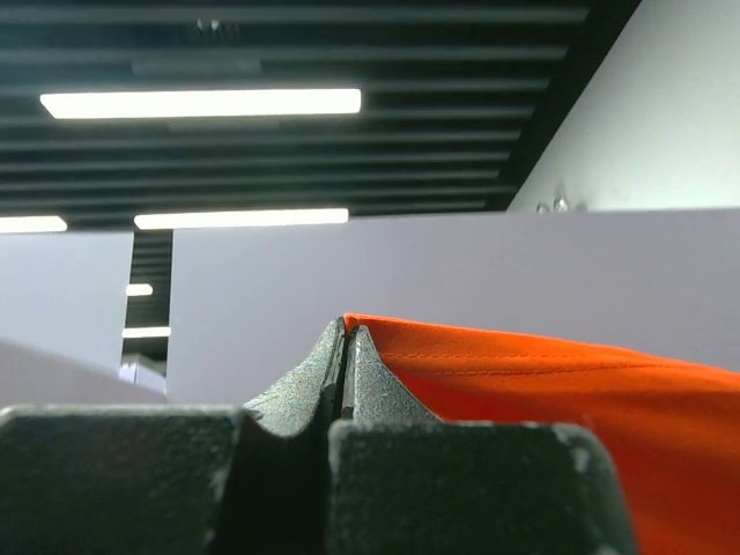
Pixel (x=60, y=450) — depth?
[a] 3 centimetres
[b] 7 centimetres
Answer: [a] 3 centimetres
Which one is closer up, pixel (x=348, y=283) or pixel (x=200, y=157)?
[a] pixel (x=200, y=157)
[b] pixel (x=348, y=283)
Answer: [b] pixel (x=348, y=283)
Camera-to-pixel (x=282, y=352) range?
[a] 77 centimetres
[b] 249 centimetres
[c] 42 centimetres
[d] 138 centimetres
Answer: [a] 77 centimetres
Quick sanity check: pixel (x=382, y=143) more than 320 centimetres out from the camera?
[a] Yes
[b] No
Answer: [b] No
What is the depth value of pixel (x=417, y=160)?
[a] 126 centimetres
[b] 247 centimetres
Answer: [b] 247 centimetres
Pixel (x=296, y=182) closer than 100 centimetres to the lens?
[a] Yes
[b] No
Answer: [b] No
What is the true 3D distance from pixel (x=296, y=182) to pixel (x=382, y=143)?
[a] 84 centimetres
[b] 56 centimetres
Answer: [b] 56 centimetres
